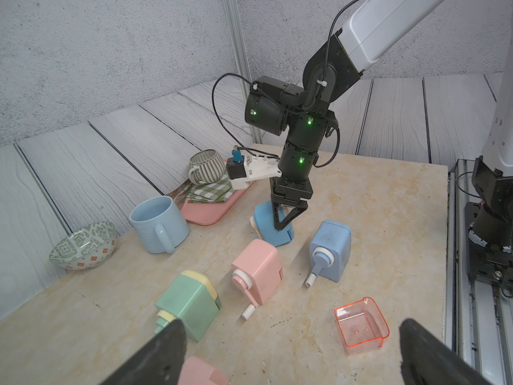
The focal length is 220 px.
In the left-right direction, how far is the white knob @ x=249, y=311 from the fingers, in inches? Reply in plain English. The lateral offset of the white knob @ x=249, y=311 from the gripper fingertips is 2.2 in to the left.
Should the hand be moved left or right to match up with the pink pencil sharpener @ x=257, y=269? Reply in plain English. Relative to the end effector, the pink pencil sharpener @ x=257, y=269 falls on the left.
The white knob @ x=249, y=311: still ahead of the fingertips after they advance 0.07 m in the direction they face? Yep.
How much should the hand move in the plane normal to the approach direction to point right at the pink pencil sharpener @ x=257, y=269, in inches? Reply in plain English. The alignment correction needed for the pink pencil sharpener @ x=257, y=269 in the gripper's own frame is 1.6 in to the left and 5.5 in down.
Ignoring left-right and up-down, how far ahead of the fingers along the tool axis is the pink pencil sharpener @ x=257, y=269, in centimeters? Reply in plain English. For the fingertips to be even with the pink pencil sharpener @ x=257, y=269, the arm must advance 18.1 cm.
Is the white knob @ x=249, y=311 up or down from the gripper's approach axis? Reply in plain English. For pointing at the white knob @ x=249, y=311, the required vertical shift in the tool frame is down.
